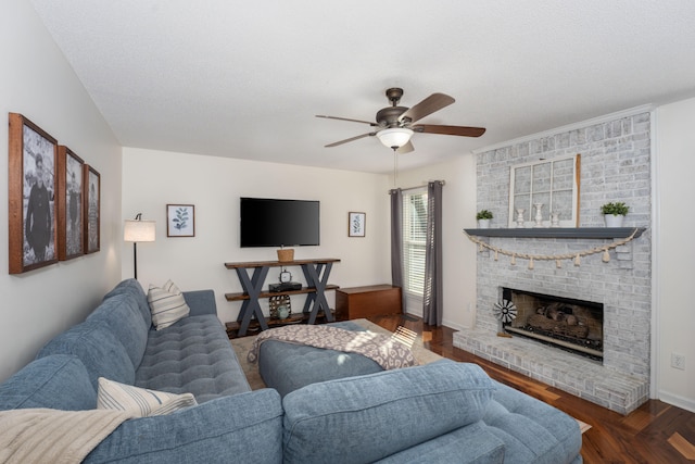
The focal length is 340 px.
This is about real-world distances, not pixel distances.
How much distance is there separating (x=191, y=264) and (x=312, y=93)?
9.72ft

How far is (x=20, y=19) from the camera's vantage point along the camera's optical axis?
141cm

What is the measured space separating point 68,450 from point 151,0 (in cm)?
170

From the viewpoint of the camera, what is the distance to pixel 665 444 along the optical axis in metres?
2.16

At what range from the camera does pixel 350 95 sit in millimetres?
2516

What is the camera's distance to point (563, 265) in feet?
11.0

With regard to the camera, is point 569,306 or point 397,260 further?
point 397,260

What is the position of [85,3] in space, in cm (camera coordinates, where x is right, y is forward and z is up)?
(-118, 154, 103)

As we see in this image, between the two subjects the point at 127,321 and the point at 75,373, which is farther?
the point at 127,321

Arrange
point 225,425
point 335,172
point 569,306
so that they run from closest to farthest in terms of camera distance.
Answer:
1. point 225,425
2. point 569,306
3. point 335,172

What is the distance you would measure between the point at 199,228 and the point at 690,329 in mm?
4958

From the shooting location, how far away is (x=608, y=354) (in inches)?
118

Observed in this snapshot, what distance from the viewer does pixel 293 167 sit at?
5.09m

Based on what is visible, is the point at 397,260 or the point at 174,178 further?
the point at 397,260

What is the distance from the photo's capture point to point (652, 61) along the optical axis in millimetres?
2037

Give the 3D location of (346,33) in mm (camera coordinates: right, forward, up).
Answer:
(-3, 1762, 1022)

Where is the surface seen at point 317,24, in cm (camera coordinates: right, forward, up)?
(-15, 169, 102)

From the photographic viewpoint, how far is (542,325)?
3674 mm

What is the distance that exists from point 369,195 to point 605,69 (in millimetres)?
3871

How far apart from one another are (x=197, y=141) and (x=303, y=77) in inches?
82.1

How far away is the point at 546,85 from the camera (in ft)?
7.77

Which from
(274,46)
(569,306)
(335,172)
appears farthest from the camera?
(335,172)

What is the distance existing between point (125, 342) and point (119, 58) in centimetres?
166
